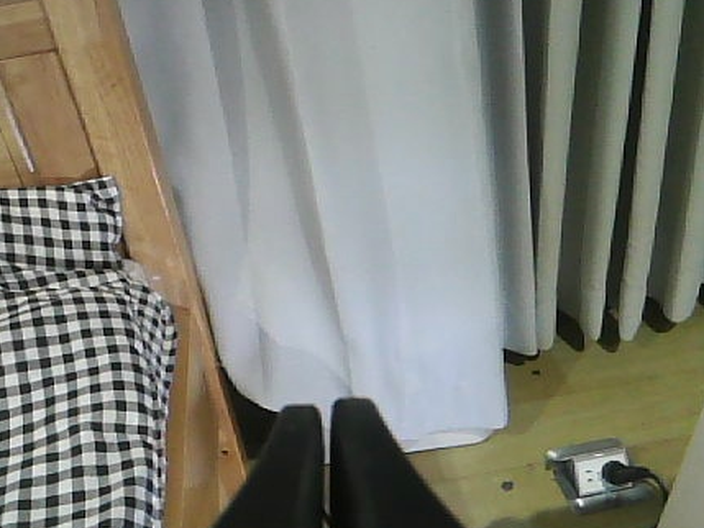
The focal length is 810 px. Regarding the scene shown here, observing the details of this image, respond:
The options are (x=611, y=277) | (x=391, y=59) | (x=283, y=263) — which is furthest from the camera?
(x=611, y=277)

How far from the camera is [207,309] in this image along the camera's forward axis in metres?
1.09

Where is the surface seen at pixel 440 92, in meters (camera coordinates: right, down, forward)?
(0.109, -0.211, 1.007)

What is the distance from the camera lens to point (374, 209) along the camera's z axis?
41.72 inches

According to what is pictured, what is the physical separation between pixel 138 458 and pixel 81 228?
1.033 ft

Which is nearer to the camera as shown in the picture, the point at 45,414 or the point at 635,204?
the point at 45,414

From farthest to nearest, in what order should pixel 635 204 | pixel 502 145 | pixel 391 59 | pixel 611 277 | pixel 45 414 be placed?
pixel 611 277, pixel 635 204, pixel 502 145, pixel 391 59, pixel 45 414

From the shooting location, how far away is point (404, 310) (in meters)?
1.13

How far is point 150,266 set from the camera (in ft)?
3.17

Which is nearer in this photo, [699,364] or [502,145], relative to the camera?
[502,145]

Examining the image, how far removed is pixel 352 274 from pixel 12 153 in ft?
1.43

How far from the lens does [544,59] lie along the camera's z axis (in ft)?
3.68

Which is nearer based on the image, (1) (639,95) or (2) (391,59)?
(2) (391,59)

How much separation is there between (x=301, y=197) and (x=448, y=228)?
8.20 inches

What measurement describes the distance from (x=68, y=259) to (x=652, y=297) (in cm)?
103.8

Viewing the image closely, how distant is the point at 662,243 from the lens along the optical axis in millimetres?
1393

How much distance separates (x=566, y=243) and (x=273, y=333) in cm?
54.8

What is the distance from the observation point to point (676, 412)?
133.3cm

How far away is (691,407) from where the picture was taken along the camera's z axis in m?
1.34

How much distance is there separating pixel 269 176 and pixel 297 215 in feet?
0.20

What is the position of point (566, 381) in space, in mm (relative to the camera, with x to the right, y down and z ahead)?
(366, 200, 1412)

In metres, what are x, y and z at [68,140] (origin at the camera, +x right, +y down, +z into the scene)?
(-0.311, -0.136, 0.886)

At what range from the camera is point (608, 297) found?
1438 mm
